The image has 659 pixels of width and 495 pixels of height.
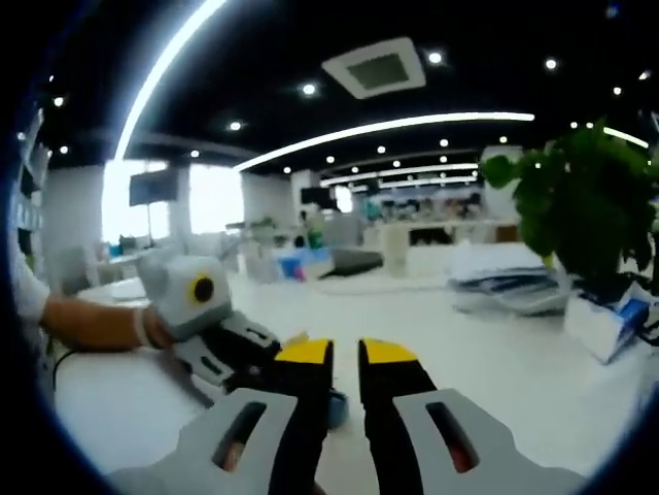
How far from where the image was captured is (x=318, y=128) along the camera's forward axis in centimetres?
397.1

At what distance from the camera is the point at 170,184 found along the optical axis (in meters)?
1.622

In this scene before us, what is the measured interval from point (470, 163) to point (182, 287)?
235.87 inches

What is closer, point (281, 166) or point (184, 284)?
point (184, 284)

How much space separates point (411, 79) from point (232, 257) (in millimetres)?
2806

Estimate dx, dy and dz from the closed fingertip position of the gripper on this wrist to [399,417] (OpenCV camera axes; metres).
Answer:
(0.006, -0.001, -0.079)

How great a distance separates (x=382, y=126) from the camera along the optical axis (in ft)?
12.094

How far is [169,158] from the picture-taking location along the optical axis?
3.290 m

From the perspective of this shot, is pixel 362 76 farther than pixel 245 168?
No

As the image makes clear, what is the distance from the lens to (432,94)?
2704 millimetres

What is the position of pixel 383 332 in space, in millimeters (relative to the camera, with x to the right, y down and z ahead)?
(55, 121, 266)

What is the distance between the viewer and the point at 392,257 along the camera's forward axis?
511 millimetres

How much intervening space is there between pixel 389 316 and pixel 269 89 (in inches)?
130.34

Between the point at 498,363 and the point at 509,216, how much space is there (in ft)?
15.810

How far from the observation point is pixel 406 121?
3.478 metres

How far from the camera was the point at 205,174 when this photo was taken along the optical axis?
4.132m

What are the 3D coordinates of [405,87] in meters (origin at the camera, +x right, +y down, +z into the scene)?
(0.832, -2.004, 2.285)

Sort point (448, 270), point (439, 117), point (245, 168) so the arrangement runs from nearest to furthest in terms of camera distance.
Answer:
1. point (448, 270)
2. point (439, 117)
3. point (245, 168)

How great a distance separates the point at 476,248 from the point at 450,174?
16.421 feet

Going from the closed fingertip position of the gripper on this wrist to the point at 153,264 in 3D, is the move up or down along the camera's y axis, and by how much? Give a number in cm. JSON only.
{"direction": "up", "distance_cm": 3.4}

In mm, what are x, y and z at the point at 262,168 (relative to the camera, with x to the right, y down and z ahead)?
(-2183, -1951, 5514)

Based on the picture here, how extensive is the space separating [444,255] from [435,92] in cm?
323.9

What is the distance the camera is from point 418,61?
173.5 cm

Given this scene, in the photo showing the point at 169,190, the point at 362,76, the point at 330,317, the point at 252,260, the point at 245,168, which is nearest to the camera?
the point at 330,317

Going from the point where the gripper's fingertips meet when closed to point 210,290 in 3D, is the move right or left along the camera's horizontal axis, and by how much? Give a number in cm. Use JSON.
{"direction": "left", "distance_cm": 12.5}

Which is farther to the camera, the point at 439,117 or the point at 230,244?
the point at 439,117

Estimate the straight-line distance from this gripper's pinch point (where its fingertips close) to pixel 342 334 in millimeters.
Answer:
160
